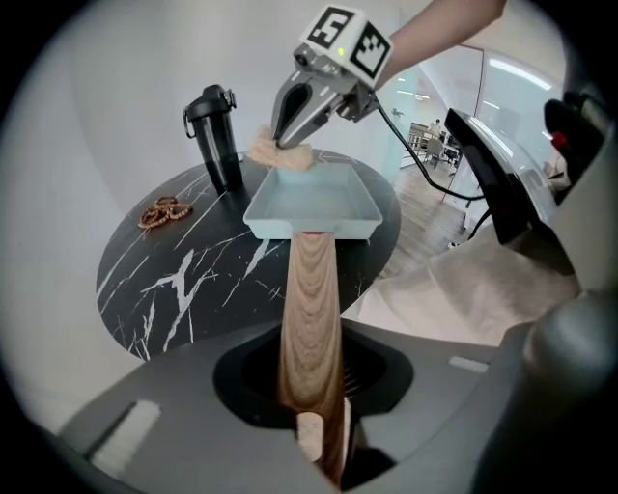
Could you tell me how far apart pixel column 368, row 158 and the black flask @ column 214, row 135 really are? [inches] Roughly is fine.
60 in
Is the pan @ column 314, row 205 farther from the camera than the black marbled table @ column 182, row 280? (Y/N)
Y
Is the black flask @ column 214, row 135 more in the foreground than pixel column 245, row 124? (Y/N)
Y
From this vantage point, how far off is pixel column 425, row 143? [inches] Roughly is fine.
94 in
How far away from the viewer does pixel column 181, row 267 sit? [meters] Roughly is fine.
0.15 m
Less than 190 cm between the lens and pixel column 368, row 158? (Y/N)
Y
